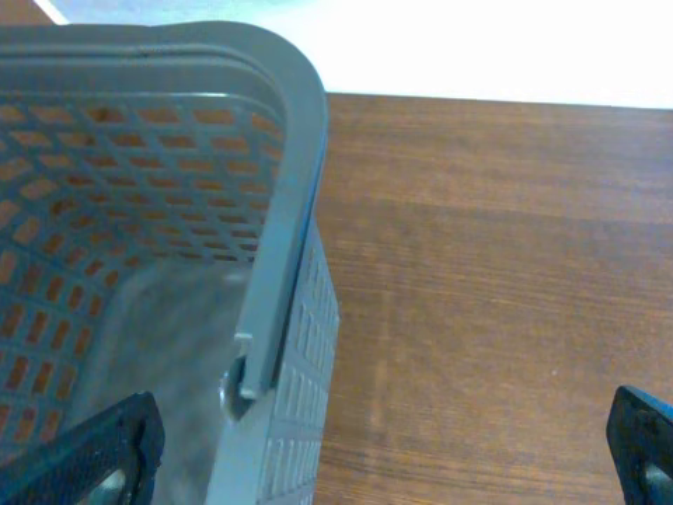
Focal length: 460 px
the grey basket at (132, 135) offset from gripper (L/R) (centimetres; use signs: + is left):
+18.5
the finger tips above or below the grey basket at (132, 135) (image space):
below
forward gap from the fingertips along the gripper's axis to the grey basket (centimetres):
25.9
